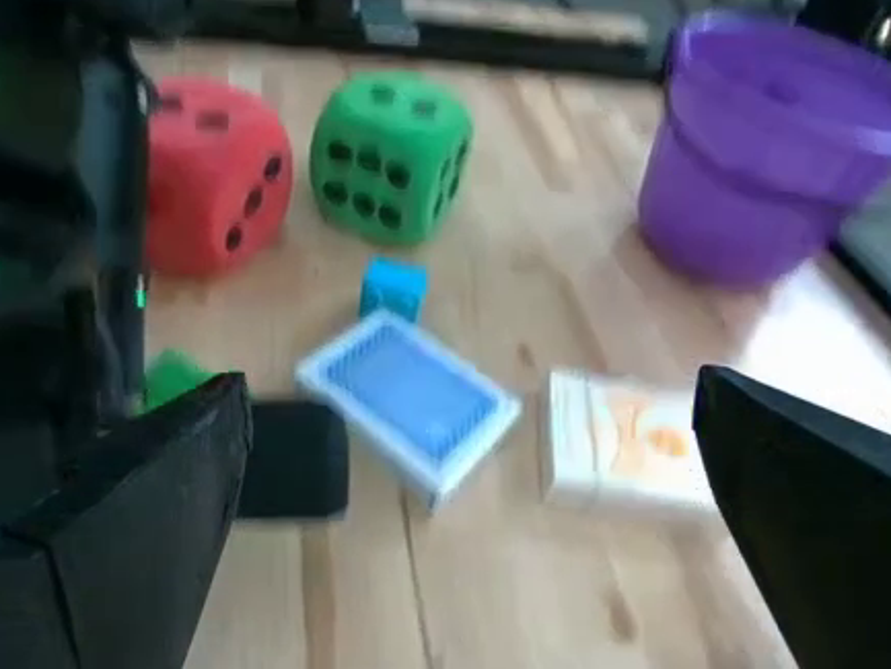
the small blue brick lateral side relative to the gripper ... left
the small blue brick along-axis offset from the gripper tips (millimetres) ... 229
